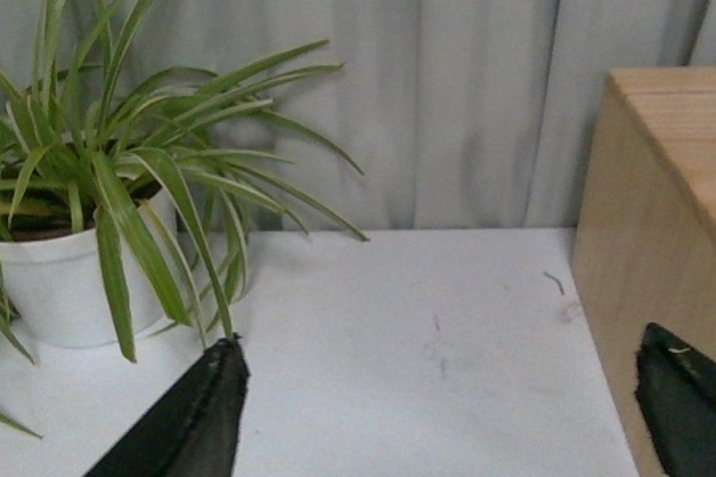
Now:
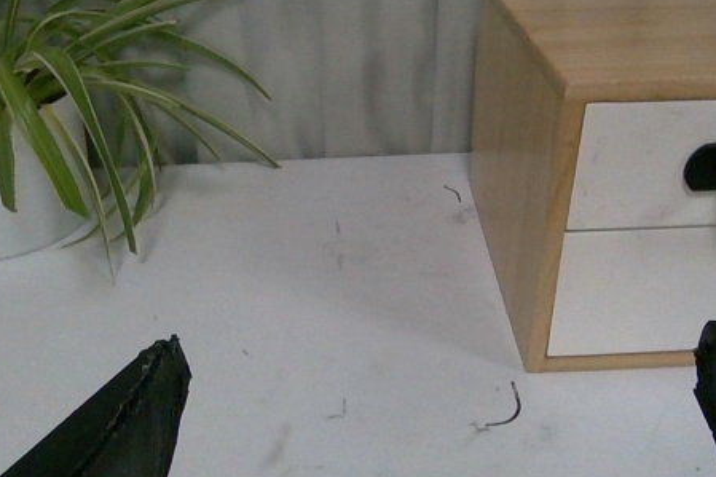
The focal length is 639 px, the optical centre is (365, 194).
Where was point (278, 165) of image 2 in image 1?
[366, 237]
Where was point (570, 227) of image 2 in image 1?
out of view
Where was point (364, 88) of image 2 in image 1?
[461, 164]
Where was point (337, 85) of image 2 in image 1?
[433, 161]
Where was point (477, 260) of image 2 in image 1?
[588, 372]
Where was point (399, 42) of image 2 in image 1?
[503, 120]
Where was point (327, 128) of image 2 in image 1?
[419, 201]
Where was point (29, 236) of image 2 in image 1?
hidden
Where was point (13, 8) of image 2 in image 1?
[109, 91]
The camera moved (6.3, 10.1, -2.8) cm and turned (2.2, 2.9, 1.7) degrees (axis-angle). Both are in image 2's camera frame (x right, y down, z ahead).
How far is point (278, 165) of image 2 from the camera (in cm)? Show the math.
Same point in image 1: (366, 237)
Lens distortion: small
Without the rotation = (366, 237) rotated by (-2.2, -2.9, -1.7) degrees = (335, 262)
Disparity in y = 262 − 165 = 97 px
Pixels from centre = 262 − 194 = 68 px
Depth = (focal length × move down − pixels from centre × move ahead) / disparity = (639 × 10.1 − 68 × (-2.8)) / 97 = (6453.9 − (-190.4)) / 97 = 6644.3 / 97 = 68.5 cm
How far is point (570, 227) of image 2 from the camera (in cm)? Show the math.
Same point in image 1: out of view, so can't triangulate
Depth ≈ 36.4 cm
